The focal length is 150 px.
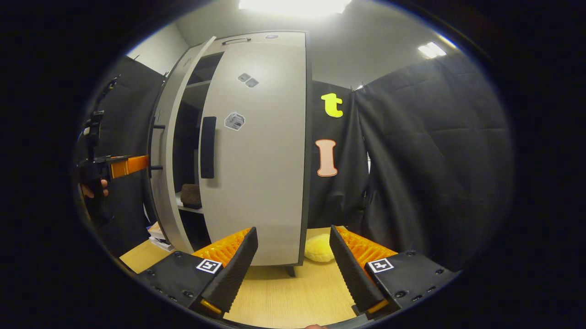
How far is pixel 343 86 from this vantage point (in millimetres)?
1169

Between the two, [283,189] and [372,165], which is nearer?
[283,189]

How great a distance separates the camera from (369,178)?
1080 millimetres

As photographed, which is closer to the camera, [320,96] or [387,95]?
[387,95]

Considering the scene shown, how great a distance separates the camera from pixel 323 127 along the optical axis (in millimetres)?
1140

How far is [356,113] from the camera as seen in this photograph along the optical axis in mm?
1174

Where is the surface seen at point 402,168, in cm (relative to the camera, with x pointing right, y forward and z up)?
(68.6, 73.0, -0.6)

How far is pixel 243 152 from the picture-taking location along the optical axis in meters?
0.280

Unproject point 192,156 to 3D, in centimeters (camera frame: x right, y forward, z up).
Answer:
(-48.9, 58.5, 6.1)

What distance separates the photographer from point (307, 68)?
30.7 centimetres

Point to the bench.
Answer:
(284, 296)

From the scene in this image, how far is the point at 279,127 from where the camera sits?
29.7cm

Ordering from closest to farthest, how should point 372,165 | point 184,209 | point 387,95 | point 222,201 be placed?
point 222,201 → point 184,209 → point 387,95 → point 372,165

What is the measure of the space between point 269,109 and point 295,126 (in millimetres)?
71

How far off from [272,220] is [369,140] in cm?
106.6

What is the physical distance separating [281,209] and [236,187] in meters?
0.112

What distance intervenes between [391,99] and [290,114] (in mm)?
927

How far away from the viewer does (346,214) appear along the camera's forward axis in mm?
1156
